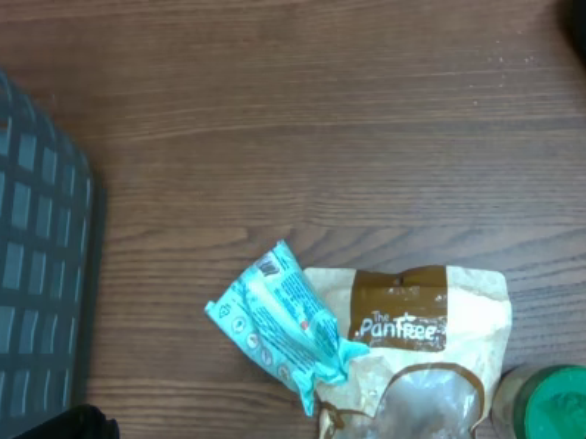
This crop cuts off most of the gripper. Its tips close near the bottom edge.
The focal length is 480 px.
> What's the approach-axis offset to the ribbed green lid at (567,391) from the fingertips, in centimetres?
13.8 centimetres
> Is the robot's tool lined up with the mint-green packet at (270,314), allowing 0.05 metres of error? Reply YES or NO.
NO
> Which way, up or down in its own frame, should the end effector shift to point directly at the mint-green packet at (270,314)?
down
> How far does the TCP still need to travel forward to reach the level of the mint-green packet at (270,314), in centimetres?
21.6 centimetres
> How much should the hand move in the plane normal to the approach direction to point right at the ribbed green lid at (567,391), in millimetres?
129 millimetres to the right and 108 millimetres down
